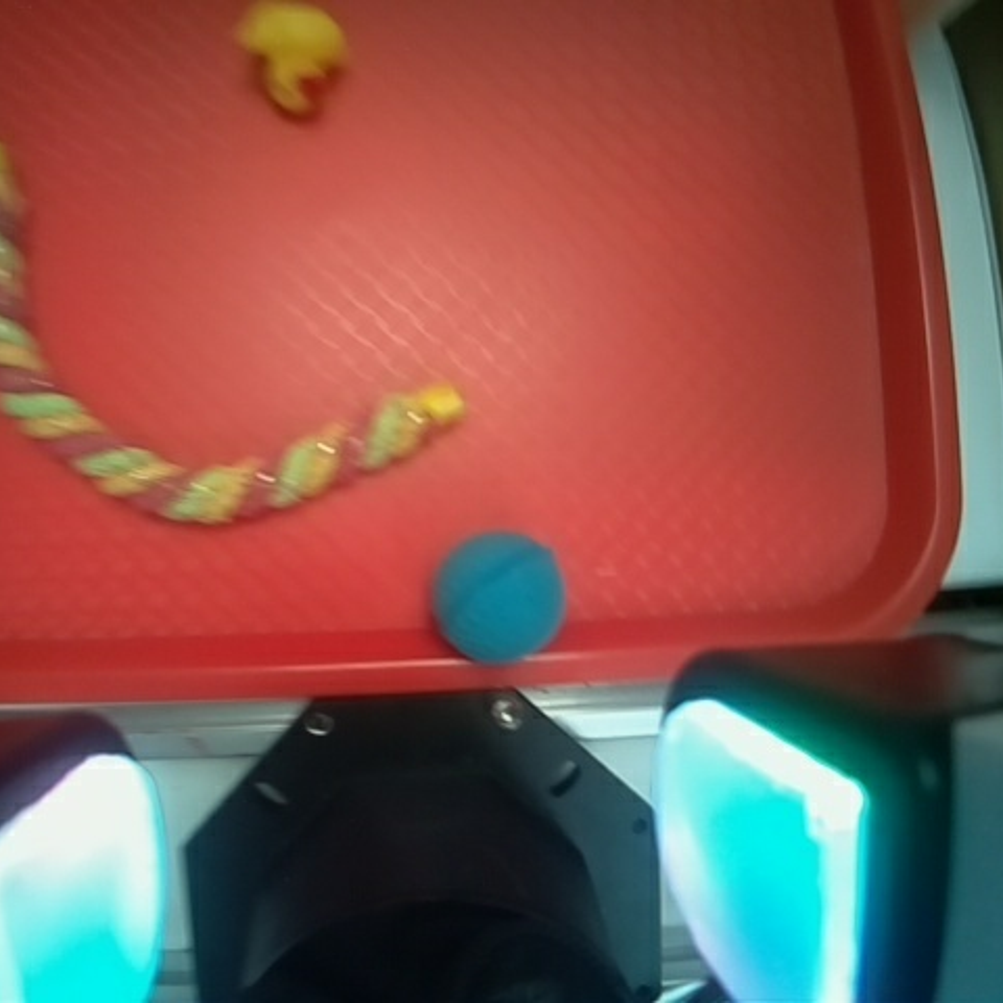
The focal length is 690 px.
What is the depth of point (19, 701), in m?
0.214
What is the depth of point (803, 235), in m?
0.237
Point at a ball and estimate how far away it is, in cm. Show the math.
Location: (500, 596)
Edge pixels: (433, 598), (565, 598)
Size in the image = 565 − 433 = 132 px
Real size ≈ 3.8 cm
Depth = focal length × real size / size in the image = 690 × 3.8 / 132 = 19.9 cm
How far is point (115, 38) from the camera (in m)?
0.231
